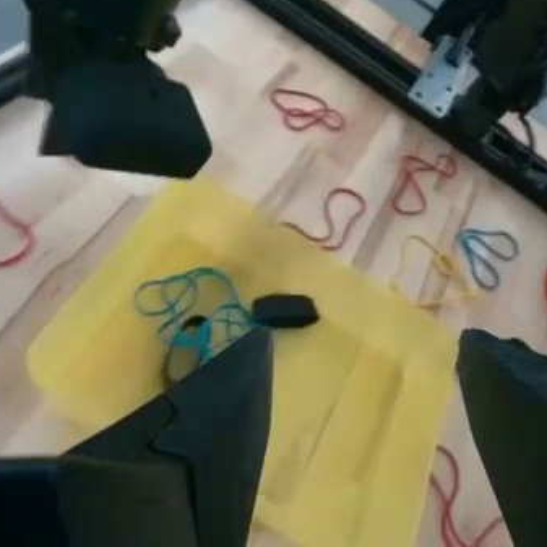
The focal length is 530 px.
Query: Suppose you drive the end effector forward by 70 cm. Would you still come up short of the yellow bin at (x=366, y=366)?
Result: no
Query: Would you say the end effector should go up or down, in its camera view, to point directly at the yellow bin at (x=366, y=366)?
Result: Go down.
